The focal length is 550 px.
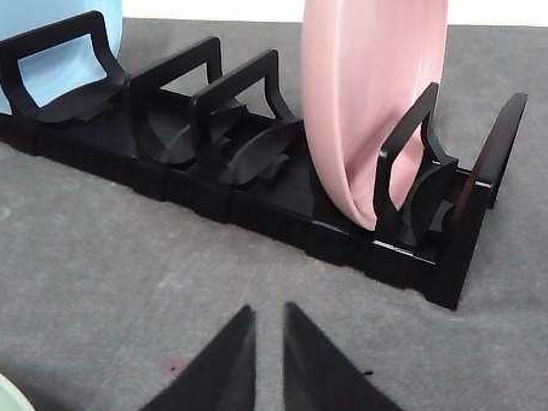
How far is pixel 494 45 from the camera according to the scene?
637mm

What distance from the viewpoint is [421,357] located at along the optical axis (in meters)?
0.264

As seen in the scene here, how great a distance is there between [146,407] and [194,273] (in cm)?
22.3

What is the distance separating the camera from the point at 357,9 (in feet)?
0.968

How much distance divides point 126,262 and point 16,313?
2.38 inches

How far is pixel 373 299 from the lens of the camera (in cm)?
29.3

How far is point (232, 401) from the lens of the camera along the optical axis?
8.6 cm

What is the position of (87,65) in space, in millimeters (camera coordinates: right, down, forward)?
(-156, -117, 455)

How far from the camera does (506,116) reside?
312 millimetres

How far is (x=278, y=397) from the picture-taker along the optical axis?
0.243 m

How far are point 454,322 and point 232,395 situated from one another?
221mm

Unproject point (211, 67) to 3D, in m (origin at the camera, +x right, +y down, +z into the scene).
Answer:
(-0.047, -0.104, 0.406)

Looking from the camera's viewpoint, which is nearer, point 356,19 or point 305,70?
point 305,70

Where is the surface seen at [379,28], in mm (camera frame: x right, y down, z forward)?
(62, -105, 322)

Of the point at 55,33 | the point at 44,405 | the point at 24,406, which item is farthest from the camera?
the point at 55,33

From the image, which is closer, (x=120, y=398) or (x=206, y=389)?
(x=206, y=389)

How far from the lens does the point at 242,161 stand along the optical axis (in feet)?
1.177

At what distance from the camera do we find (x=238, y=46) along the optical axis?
0.610 meters

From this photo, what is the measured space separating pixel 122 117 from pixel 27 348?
0.729 ft

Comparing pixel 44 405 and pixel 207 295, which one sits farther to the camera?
pixel 207 295

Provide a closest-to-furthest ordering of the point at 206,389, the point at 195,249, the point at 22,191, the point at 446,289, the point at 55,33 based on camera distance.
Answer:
the point at 206,389, the point at 446,289, the point at 195,249, the point at 22,191, the point at 55,33

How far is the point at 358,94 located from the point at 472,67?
31.3 cm
